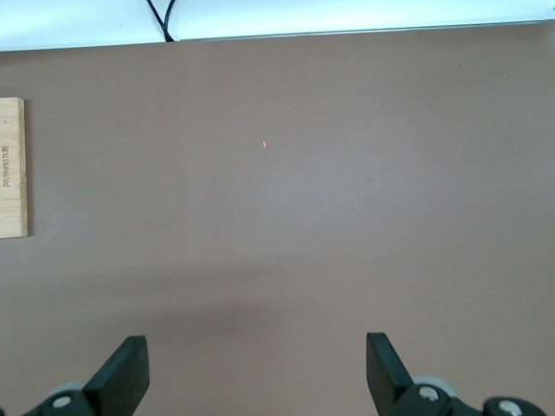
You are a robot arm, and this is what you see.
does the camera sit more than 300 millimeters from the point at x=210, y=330 Yes
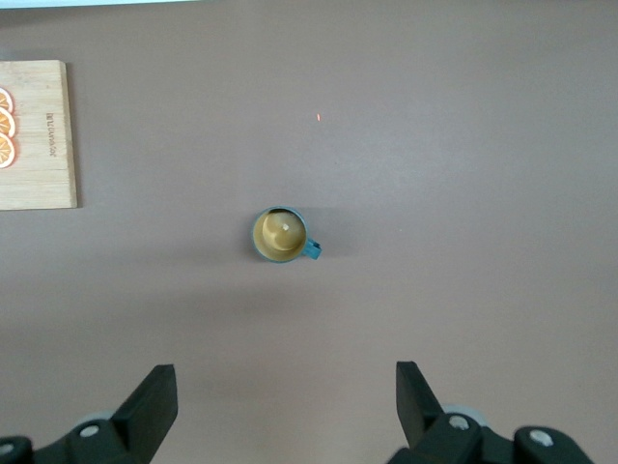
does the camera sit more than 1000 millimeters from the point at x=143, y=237 No
